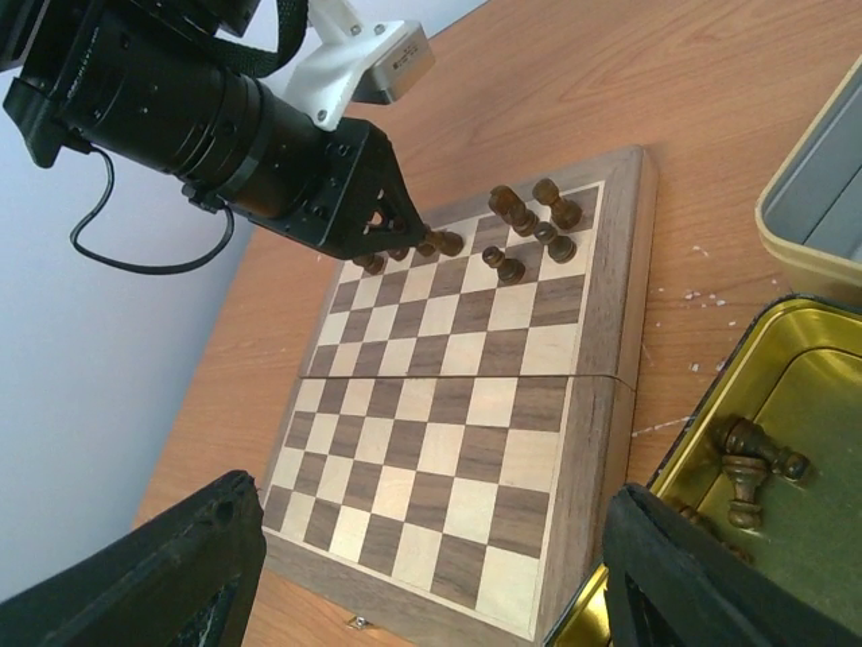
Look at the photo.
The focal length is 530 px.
- Does aligning the hand with the gold-lined tin at <791, 378> involve moving right? (Y/N)
- Y
- Estimate the left/right move needed to align the gripper with the dark brown pawn at <509, 268>. Round it.
- Right 4 centimetres
- What is the depth value of the dark brown pawn at <509, 268>? Round it.
- About 32 centimetres
- After a 22 centimetres push forward along its pointing axis, is the end effector still shy of the gold-lined tin at <791, 378>? (Y/N)
- N
